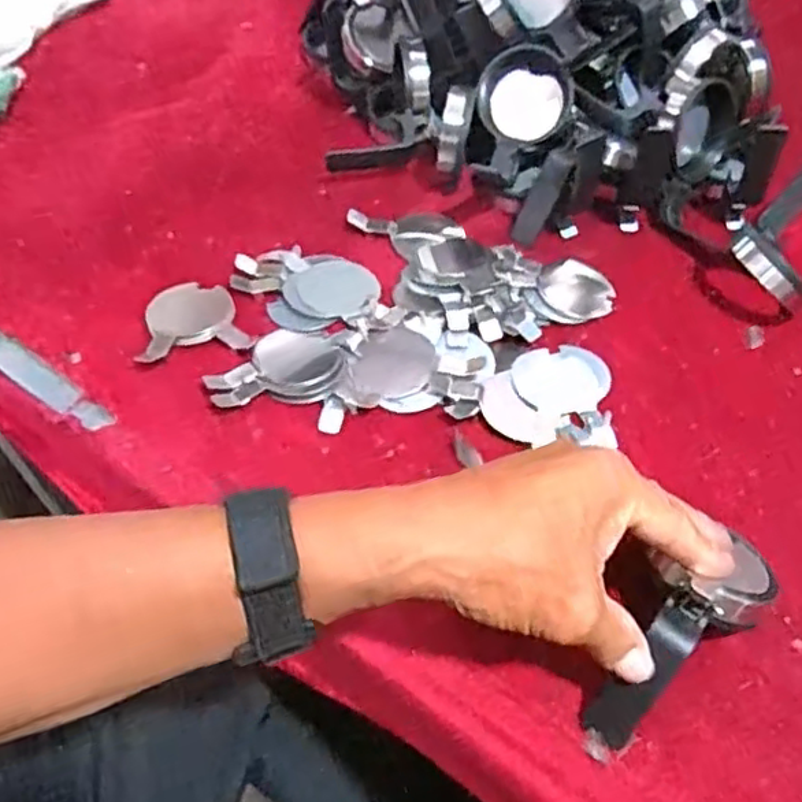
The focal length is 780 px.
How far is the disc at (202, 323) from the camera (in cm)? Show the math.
Edge pixels: (138, 356), (253, 340)
True size ~ 7.9 cm
Apparent size = sqrt((253 - 138)**2 + (356 - 340)**2) = 116 px
Distance from the camera = focal length * true size / apparent size = 780 * 7.9 / 116 = 53.1 cm
